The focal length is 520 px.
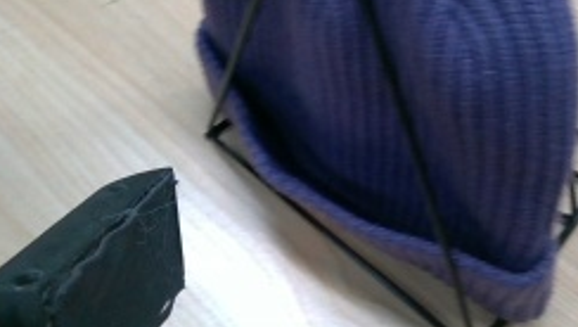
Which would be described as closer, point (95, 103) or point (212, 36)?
point (212, 36)

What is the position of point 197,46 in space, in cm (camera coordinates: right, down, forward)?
(-4.7, -6.2, 27.9)

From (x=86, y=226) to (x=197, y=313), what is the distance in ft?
0.600

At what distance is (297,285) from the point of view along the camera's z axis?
9.92 inches

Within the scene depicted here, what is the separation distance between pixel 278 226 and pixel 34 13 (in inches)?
10.21

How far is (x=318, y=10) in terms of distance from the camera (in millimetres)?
175

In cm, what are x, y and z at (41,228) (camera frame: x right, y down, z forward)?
(-12.5, 3.3, 28.4)

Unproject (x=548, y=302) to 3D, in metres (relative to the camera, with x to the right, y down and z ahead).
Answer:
(0.114, 0.061, 0.213)

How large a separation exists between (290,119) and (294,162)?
0.083ft

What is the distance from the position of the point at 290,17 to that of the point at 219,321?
14.1cm

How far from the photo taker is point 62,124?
32.8 cm

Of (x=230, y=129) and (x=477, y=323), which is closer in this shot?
(x=477, y=323)

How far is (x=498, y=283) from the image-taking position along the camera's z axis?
0.615 ft

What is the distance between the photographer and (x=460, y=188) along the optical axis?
0.592 feet

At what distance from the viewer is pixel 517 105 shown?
14.5 centimetres

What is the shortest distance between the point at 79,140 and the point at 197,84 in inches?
3.04

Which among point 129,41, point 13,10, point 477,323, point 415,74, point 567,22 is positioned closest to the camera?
point 567,22

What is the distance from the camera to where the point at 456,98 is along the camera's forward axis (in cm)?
15.1

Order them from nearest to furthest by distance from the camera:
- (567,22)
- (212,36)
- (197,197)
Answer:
(567,22) → (212,36) → (197,197)

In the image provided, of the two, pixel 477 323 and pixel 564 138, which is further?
pixel 477 323

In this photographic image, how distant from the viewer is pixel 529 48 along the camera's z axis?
0.450ft

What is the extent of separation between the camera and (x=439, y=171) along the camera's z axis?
0.602ft

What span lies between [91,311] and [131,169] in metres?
0.243
